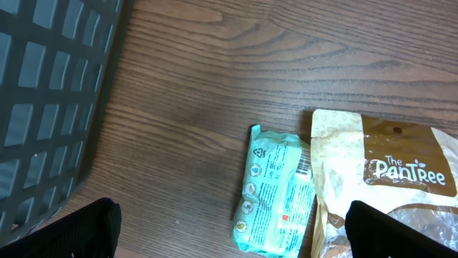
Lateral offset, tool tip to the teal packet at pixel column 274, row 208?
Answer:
4.4 centimetres to the right
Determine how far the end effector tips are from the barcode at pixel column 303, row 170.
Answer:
About 15.0 centimetres
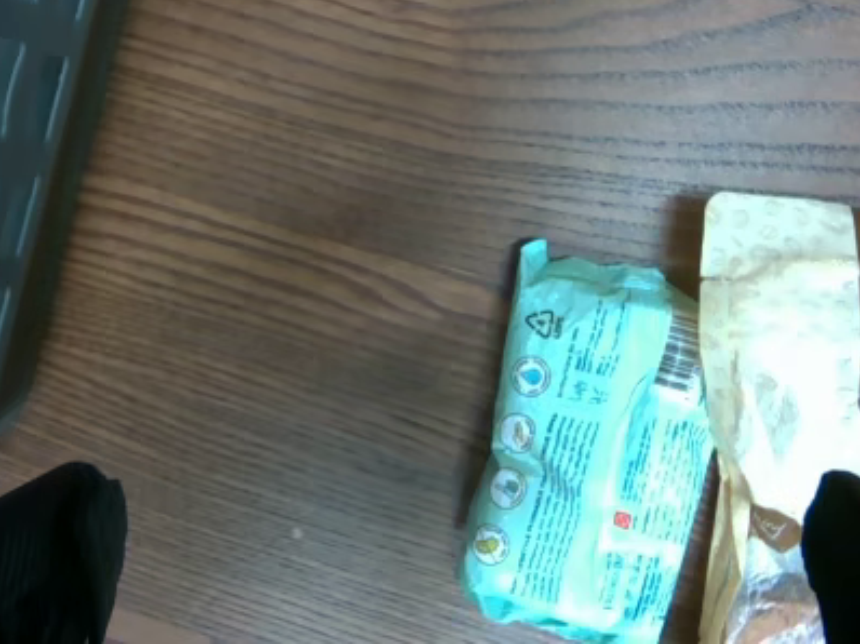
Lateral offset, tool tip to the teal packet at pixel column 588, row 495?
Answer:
4.4 centimetres to the right
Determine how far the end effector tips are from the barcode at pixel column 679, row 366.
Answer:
About 15.1 centimetres
